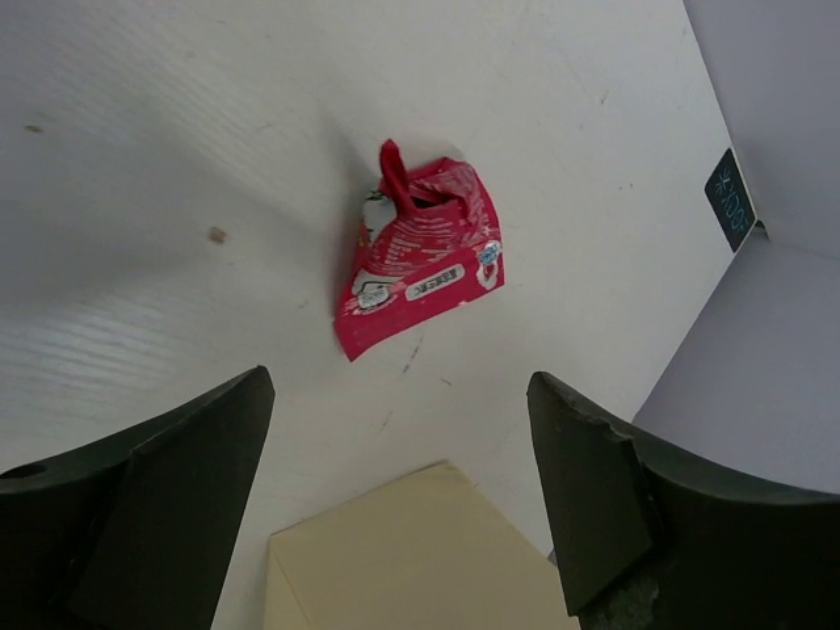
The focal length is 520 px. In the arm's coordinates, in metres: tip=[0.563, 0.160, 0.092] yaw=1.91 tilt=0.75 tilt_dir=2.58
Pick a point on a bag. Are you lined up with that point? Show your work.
Bag: at (427, 259)
Where the gripper would land, going straight down: (299, 302)
Error right in the image ≈ 0.040 m
Error up in the image ≈ 0.018 m
Image right, in the arm's axes = (cos(yaw), sin(yaw)) = (cos(1.91), sin(1.91)) = (-0.333, 0.943)
Image up, in the arm's axes = (-sin(yaw), cos(yaw)) = (-0.943, -0.333)
Move = error right · image right + error up · image up = 0.040 · (-0.333, 0.943) + 0.018 · (-0.943, -0.333) = (-0.030, 0.032) m
Target = tip + move = (0.563, 0.160) + (-0.030, 0.032) = (0.533, 0.192) m
Distance to move = √((-0.030)² + 0.032²) = 0.044 m
Lined up (within 0.02 m)? 0.044 ≥ 0.02, so no
